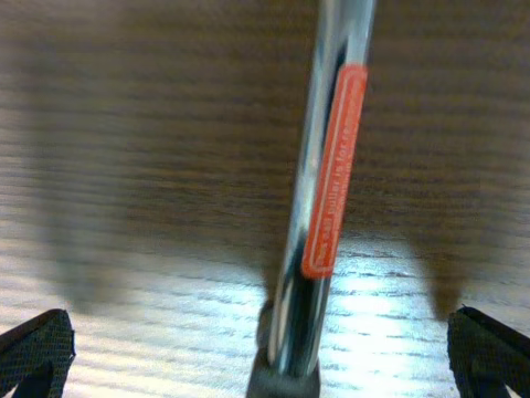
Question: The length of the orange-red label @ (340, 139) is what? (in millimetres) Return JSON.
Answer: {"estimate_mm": 38}

